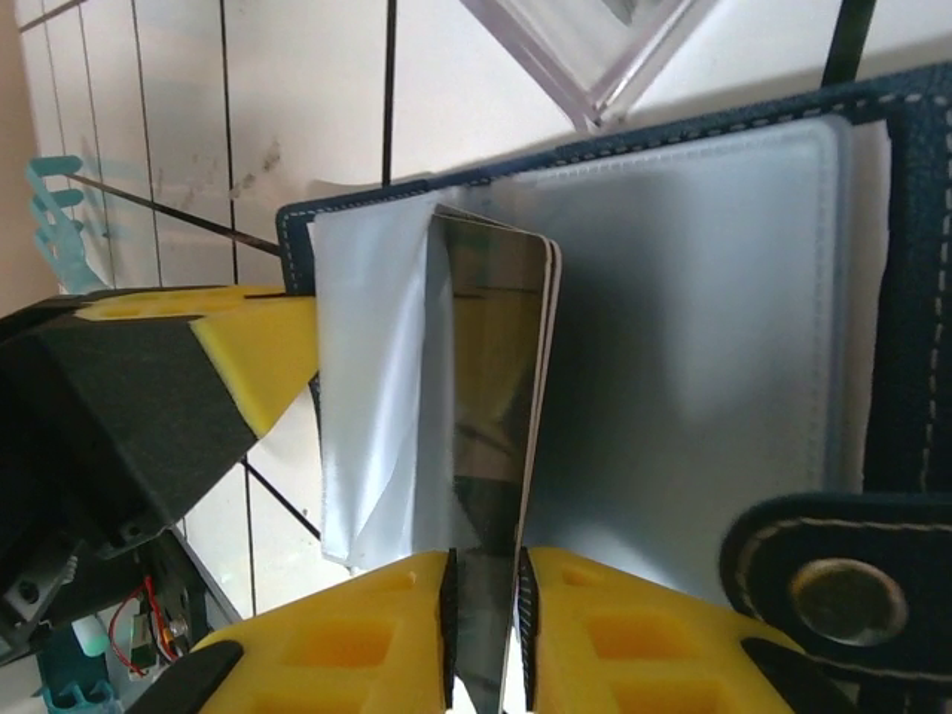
Does the gripper's current heading pass within 3.3 cm of the shiny credit card seen at [493, 445]? Reply YES or NO.
Answer:
YES
Toward the card holder seen at [699, 327] in the image: is the shiny credit card seen at [493, 445] moved up or down?
Answer:
up
Keeping the gripper fixed, which way in the image must the card holder seen at [699, 327] be moved to line up with it: left or right?
Answer:
left
